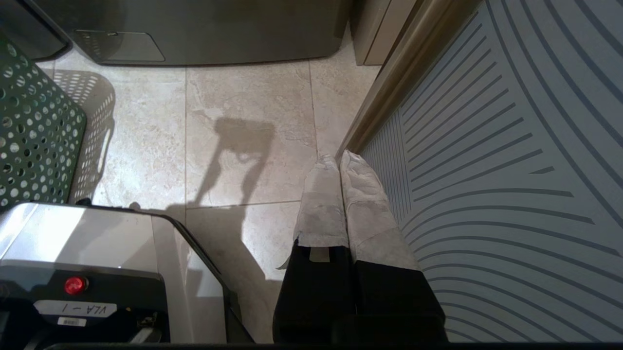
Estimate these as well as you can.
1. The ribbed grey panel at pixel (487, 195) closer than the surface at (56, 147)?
yes
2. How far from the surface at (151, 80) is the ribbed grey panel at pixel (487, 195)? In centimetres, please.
About 87.7 centimetres, straight-line.
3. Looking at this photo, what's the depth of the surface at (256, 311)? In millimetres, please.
Its depth is about 731 millimetres.
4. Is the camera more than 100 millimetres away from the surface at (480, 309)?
yes
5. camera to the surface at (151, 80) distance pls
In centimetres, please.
That's 83.9 centimetres.
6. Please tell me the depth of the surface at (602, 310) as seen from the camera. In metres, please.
I'd estimate 0.151 metres.
